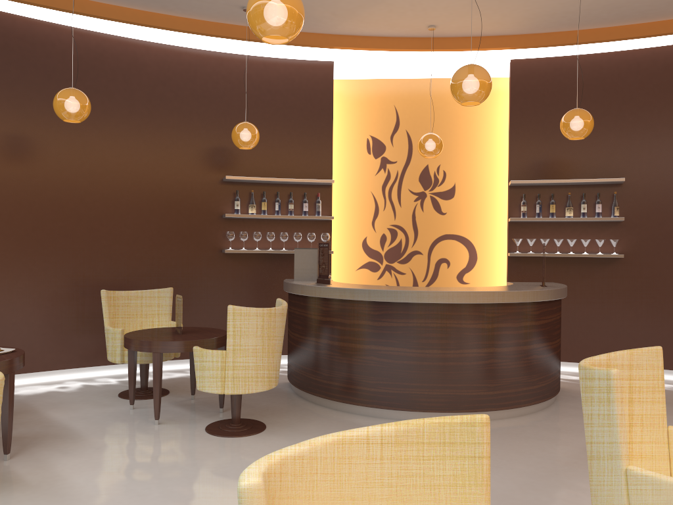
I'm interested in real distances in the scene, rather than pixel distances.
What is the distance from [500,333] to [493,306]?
240 mm

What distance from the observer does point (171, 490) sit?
3.44m

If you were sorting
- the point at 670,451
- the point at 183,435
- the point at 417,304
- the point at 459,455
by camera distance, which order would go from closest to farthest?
the point at 459,455 < the point at 670,451 < the point at 183,435 < the point at 417,304

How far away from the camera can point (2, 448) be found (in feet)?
12.7

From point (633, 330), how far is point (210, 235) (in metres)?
5.11

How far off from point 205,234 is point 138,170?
1.05 m

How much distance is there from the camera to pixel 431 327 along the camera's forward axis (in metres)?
4.83

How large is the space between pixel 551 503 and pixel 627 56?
555cm

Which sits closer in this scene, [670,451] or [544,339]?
[670,451]

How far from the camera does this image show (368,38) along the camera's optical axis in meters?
7.02

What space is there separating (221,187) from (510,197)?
3552mm

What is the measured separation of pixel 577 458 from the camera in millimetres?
4043

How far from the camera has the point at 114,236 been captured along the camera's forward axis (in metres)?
6.55

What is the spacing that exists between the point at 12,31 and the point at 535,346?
5.99 meters

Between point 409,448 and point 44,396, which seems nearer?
point 409,448

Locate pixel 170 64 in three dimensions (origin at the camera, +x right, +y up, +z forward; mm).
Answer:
(-1944, 2198, 6826)

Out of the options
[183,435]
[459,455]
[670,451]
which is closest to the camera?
[459,455]

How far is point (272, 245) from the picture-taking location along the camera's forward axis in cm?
725

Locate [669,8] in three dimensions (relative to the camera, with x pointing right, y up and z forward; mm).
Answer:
(3492, 2561, 6114)

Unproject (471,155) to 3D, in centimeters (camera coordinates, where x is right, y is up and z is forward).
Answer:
(185, 133, 799)

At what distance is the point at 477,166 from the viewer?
26.2 feet

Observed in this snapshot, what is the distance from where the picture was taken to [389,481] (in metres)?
1.45
